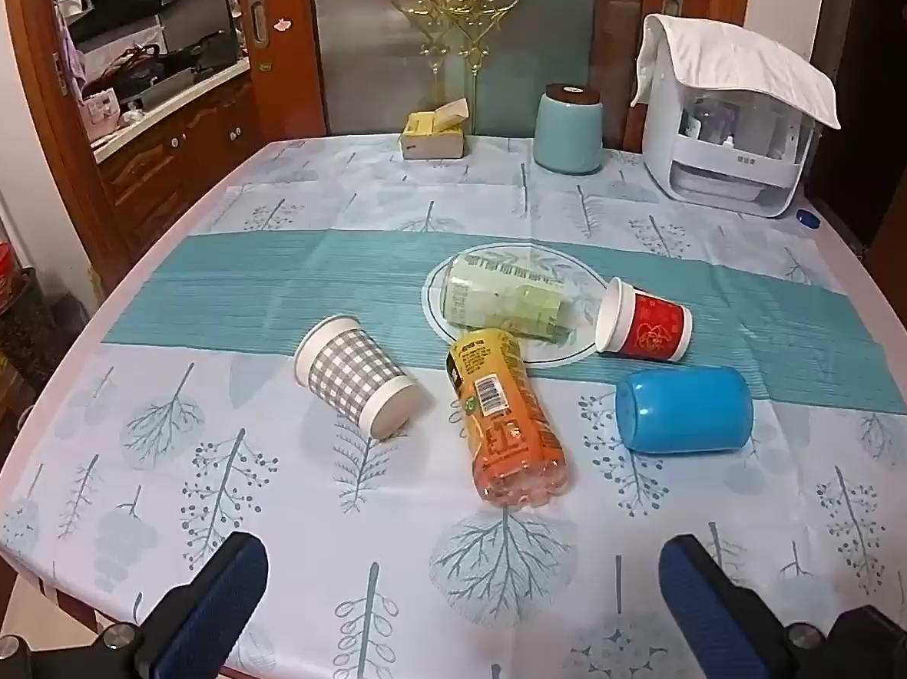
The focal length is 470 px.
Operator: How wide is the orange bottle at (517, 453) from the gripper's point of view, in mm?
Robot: 54 millimeters
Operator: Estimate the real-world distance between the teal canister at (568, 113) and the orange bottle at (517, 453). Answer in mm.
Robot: 591 millimeters
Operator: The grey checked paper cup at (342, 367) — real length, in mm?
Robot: 106 millimeters
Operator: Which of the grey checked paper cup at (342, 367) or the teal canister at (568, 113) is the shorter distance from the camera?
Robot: The grey checked paper cup
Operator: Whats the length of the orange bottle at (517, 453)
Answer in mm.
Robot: 138 millimeters
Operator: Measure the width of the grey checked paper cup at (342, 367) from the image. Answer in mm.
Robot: 60 millimeters
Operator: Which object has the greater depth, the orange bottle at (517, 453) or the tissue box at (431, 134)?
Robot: The tissue box
